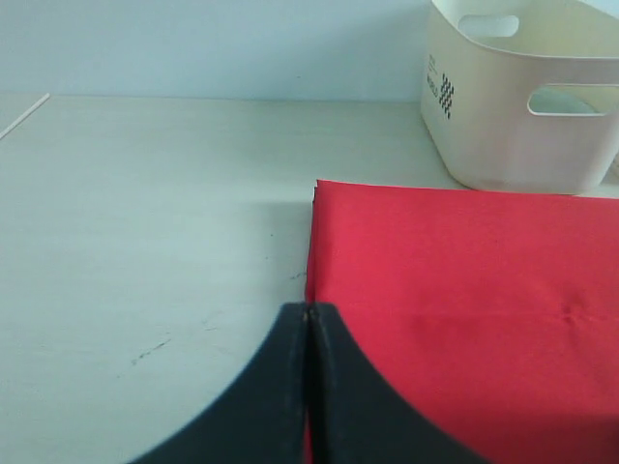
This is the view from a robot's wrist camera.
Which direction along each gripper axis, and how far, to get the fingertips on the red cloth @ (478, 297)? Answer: right by 11.7cm; down by 10.1cm; forward by 18.9cm
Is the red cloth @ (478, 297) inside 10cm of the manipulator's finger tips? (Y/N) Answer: N
